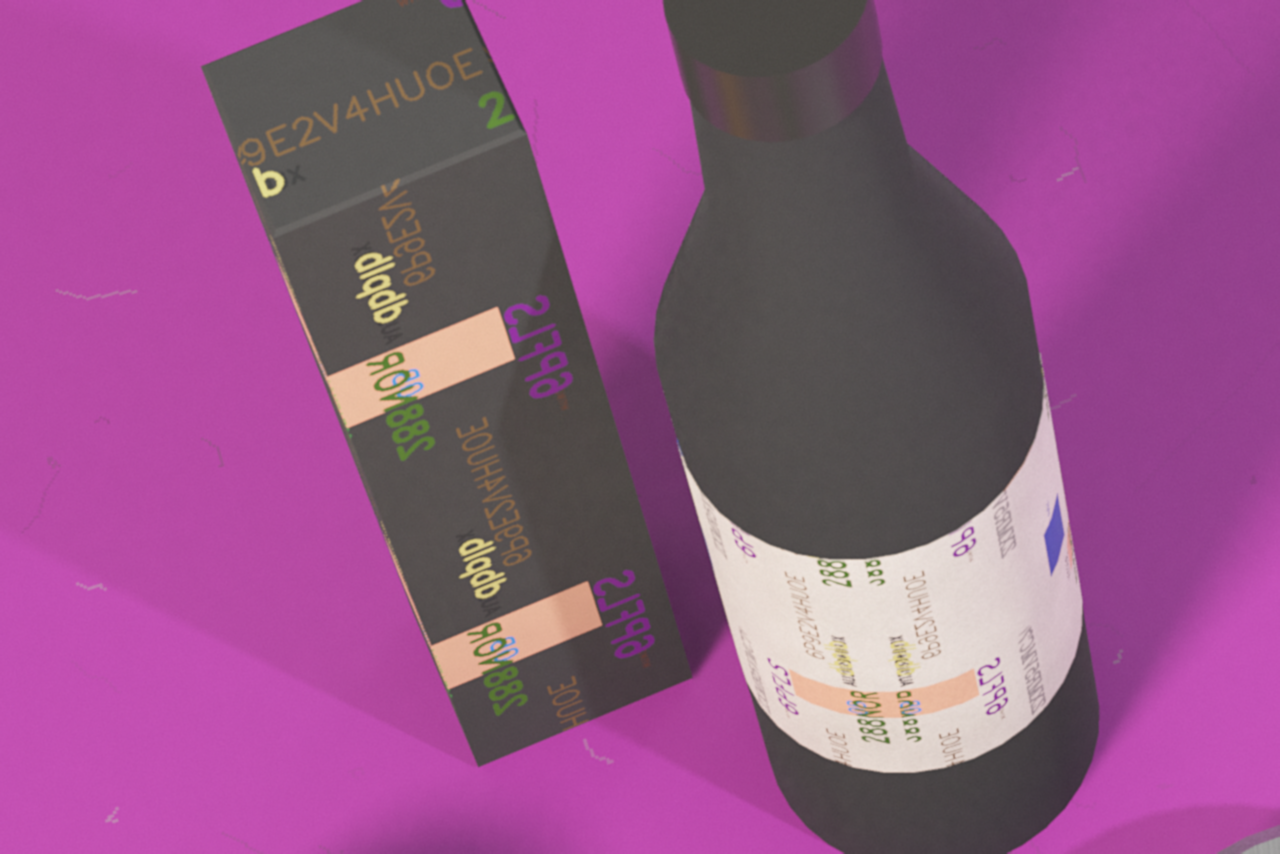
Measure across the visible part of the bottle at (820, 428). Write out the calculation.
True size ~ 5.9 cm
Opposite edges: (681, 453), (1046, 390)
Apparent size = sqrt((1046 - 681)**2 + (453 - 390)**2) = 370 px
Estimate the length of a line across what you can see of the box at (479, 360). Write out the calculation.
True size ~ 4.3 cm
Opposite edges: (336, 416), (583, 320)
Apparent size = sqrt((583 - 336)**2 + (416 - 320)**2) = 265 px
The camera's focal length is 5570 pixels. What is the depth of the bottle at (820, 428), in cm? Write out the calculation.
Distance from the camera = focal length * true size / apparent size = 5570 * 5.9 / 370 = 88.8 cm
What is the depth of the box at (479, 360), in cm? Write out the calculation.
Distance from the camera = focal length * true size / apparent size = 5570 * 4.3 / 265 = 90.4 cm
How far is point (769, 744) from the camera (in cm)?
97.5
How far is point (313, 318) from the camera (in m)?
0.87
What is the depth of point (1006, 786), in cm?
96.1
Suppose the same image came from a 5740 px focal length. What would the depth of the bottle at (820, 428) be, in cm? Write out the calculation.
Distance from the camera = focal length * true size / apparent size = 5740 * 5.9 / 370 = 91.5 cm
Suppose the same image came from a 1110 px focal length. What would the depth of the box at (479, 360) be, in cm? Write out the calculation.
Distance from the camera = focal length * true size / apparent size = 1110 * 4.3 / 265 = 18.0 cm
